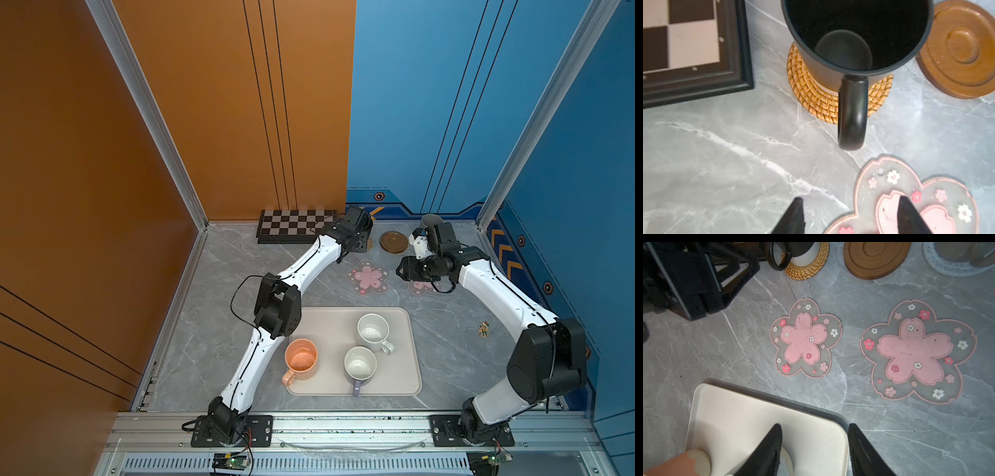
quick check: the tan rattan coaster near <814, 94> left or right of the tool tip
Looks like left.
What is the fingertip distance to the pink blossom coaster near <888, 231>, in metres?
The pink blossom coaster near <888, 231> is 0.126 m away.
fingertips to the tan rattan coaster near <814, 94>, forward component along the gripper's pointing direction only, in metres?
The tan rattan coaster near <814, 94>: 0.124 m.
